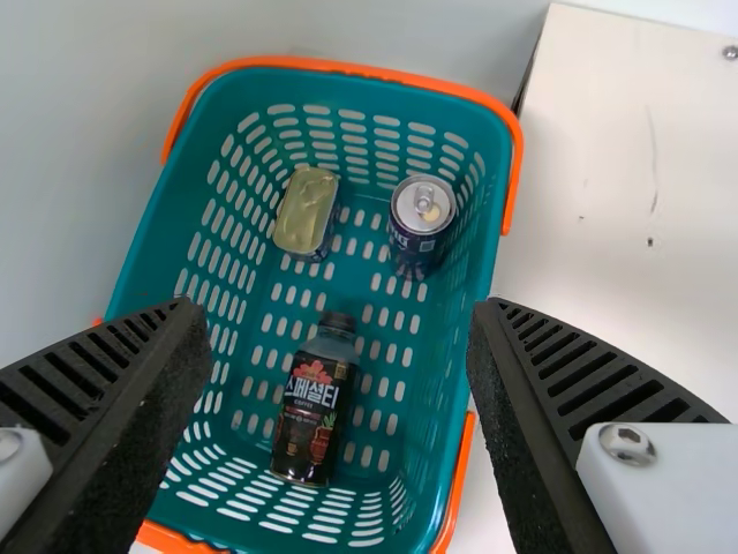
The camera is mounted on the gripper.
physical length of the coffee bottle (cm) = 16
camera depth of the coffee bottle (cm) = 41
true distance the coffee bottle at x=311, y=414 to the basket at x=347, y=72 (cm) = 30
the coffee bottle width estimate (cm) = 6
